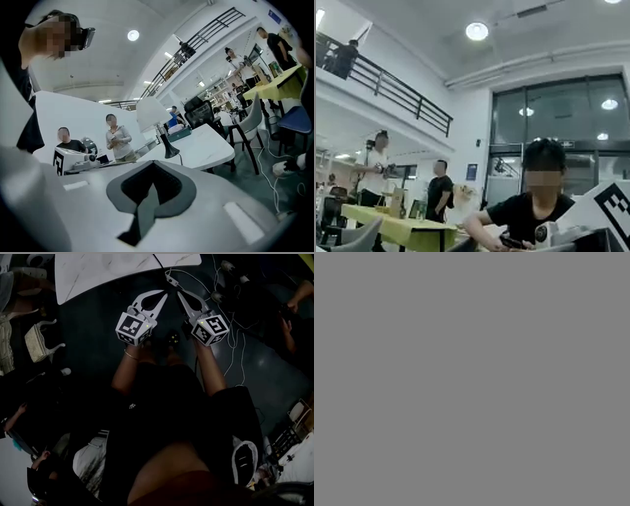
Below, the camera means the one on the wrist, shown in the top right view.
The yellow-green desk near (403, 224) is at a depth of 1.06 m.
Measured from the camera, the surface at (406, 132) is 4.03 m away.
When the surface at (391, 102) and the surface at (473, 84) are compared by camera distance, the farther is the surface at (473, 84).
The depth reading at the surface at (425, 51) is 5.09 m.
